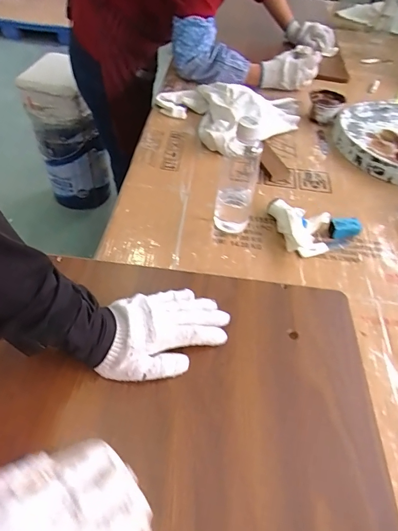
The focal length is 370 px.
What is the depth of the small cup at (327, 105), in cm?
84.5
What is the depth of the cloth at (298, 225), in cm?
60.2
